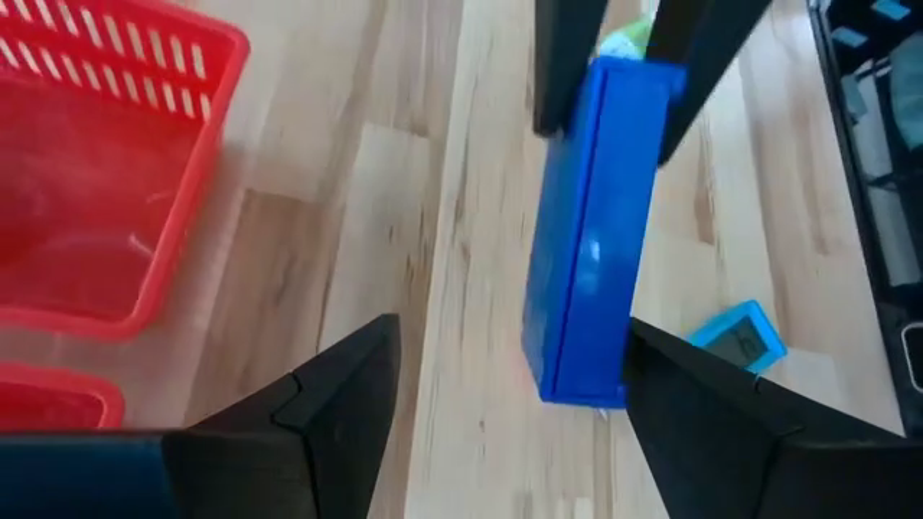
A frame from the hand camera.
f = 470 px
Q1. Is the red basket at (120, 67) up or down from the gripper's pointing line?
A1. Move the gripper up.

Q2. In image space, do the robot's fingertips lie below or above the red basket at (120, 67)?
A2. The robot's fingertips appear below the red basket at (120, 67) in the picture.

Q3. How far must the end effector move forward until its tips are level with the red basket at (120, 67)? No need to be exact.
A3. 10 centimetres from the fingertips.

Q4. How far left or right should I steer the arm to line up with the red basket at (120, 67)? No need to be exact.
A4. Best guess: 15 centimetres to the left.

